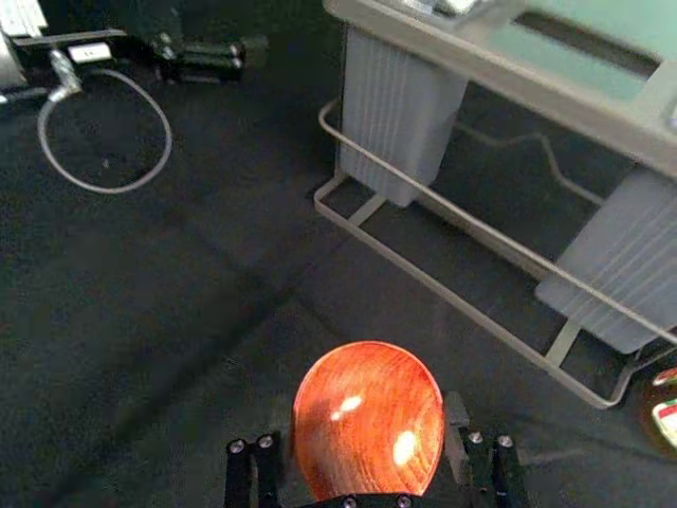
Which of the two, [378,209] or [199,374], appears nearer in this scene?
[199,374]

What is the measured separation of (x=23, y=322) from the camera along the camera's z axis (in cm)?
26.5

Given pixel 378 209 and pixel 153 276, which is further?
pixel 378 209

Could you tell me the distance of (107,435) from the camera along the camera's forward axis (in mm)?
229

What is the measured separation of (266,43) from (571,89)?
206 mm

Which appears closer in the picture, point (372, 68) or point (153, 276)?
point (372, 68)

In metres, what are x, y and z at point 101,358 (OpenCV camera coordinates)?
(-0.145, 0.064, 0.254)

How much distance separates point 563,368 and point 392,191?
157 mm

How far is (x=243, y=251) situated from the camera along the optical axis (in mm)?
301

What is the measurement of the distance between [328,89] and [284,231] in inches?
7.36

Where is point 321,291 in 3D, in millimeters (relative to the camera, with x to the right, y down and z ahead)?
(-11, 25, 286)

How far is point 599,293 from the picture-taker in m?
0.203

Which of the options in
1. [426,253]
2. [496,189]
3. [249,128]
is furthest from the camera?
[249,128]

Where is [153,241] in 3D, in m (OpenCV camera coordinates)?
(-0.134, -0.010, 0.302)

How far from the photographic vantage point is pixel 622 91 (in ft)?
0.516

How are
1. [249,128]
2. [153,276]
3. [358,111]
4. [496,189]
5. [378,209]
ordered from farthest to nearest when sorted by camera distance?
[249,128]
[496,189]
[378,209]
[153,276]
[358,111]

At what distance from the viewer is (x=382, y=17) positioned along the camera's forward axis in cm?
18.7

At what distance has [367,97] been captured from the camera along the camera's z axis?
23.4 centimetres

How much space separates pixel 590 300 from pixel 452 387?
93mm

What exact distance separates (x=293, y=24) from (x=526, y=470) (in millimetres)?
494

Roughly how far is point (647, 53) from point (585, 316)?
12.9cm

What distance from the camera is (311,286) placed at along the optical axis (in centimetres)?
28.8

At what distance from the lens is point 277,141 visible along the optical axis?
1.210 ft
